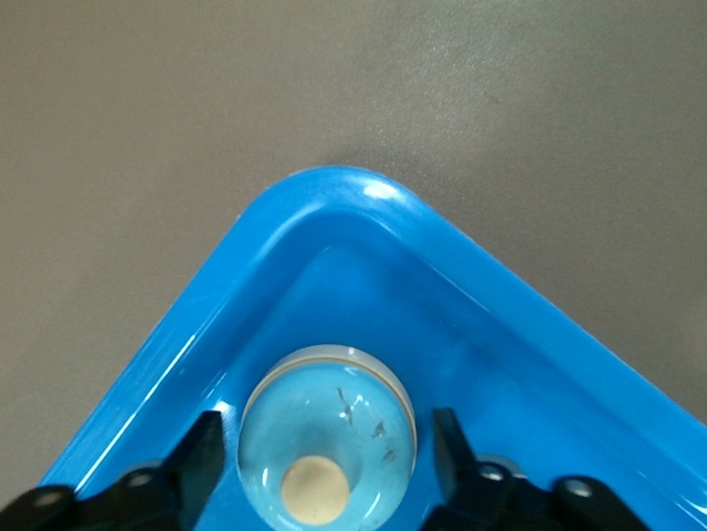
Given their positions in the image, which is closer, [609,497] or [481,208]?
[609,497]

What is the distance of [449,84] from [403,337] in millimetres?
96

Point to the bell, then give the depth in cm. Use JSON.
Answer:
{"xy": [328, 435], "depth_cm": 12.9}

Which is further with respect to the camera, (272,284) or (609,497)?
(272,284)

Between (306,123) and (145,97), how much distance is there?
0.207ft

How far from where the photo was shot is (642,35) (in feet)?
0.509

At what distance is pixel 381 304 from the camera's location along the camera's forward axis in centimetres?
16.1

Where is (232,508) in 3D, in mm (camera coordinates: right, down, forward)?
(-48, 94, 166)

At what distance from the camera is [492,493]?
3.96 inches

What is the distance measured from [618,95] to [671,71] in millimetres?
20

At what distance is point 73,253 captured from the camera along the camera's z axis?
167mm

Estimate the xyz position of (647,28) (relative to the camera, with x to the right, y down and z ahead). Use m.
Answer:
(0.107, -0.087, 0.155)

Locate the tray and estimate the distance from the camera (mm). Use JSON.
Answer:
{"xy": [365, 216], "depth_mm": 131}

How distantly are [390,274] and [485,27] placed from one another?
0.322 feet

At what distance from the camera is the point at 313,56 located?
16.0 centimetres

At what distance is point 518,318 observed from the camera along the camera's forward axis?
13.1 centimetres

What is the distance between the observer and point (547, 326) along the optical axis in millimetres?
131

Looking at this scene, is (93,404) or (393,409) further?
(93,404)

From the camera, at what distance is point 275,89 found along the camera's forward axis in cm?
16.1
